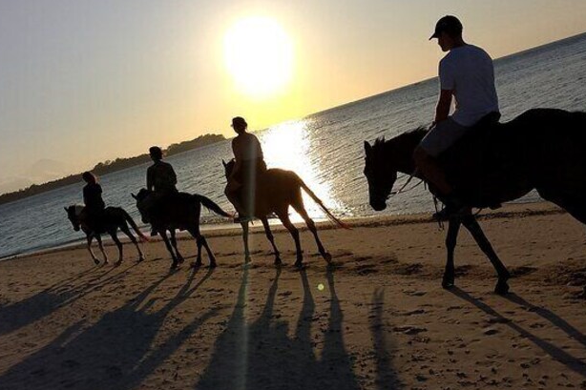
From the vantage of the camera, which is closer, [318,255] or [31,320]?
[31,320]

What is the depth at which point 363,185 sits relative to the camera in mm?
25521

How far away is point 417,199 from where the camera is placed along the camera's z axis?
18.9 meters

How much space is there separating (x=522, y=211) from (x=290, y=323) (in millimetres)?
8144

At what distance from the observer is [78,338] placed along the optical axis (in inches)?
316

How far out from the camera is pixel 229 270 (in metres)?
12.3

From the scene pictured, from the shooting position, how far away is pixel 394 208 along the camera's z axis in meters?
18.2

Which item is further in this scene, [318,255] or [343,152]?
[343,152]

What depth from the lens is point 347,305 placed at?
7.55 meters

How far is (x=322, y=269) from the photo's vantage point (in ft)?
34.8

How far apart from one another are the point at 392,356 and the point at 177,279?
7.71 m

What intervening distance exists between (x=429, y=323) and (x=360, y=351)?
1073mm

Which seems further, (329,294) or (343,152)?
(343,152)

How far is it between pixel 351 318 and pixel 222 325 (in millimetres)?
1969

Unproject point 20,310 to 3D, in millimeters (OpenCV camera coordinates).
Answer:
(-6268, 2660, 11358)

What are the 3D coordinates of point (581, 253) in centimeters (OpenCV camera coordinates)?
(468, 95, 820)

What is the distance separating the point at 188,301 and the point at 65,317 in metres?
2.58

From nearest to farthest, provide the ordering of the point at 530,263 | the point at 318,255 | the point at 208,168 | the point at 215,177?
the point at 530,263
the point at 318,255
the point at 215,177
the point at 208,168

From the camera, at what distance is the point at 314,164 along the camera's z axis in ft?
147

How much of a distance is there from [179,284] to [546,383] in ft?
28.0

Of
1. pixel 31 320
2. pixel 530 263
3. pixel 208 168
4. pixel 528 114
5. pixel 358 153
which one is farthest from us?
pixel 208 168

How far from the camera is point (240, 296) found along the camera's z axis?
30.5 feet

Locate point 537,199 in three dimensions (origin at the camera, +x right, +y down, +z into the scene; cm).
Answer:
(692, 14, 1430)
